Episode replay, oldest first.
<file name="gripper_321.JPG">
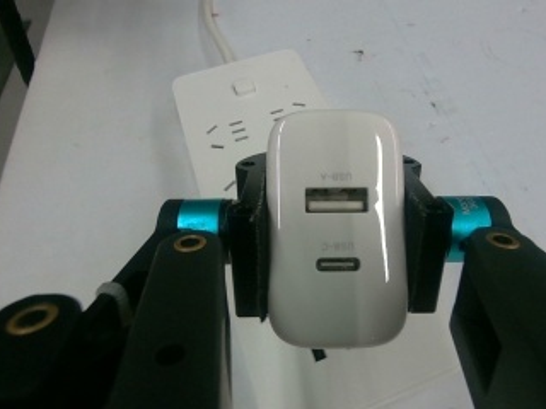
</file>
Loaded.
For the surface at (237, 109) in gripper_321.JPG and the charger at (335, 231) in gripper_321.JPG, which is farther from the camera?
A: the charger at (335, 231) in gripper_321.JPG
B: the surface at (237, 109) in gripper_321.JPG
B

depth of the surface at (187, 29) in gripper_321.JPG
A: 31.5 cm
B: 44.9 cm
A

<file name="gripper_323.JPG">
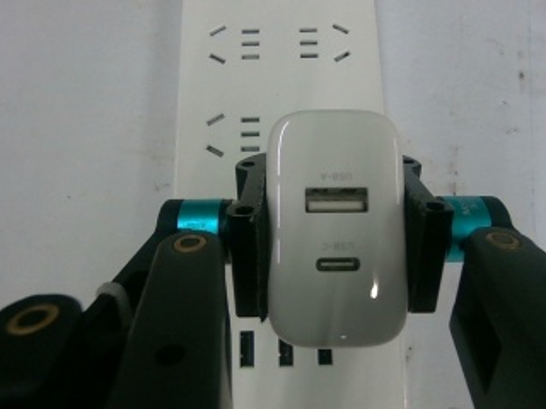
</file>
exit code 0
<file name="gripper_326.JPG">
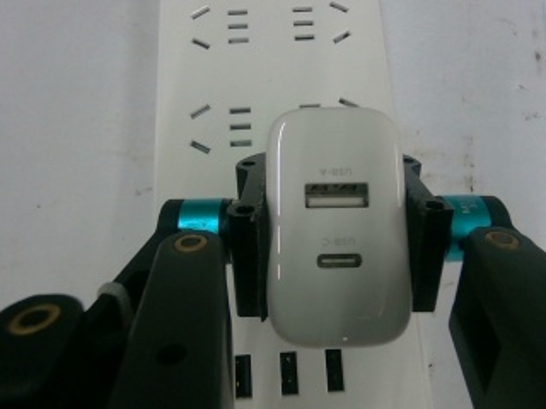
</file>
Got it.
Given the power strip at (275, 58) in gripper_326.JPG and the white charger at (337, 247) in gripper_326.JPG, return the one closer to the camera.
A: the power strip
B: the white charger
B

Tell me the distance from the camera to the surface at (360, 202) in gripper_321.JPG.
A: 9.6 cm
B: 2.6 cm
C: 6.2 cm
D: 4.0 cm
A

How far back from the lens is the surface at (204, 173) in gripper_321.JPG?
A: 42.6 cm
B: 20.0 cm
B

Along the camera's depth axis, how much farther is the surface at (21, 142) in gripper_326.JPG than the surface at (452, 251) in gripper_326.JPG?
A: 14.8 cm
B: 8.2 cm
B

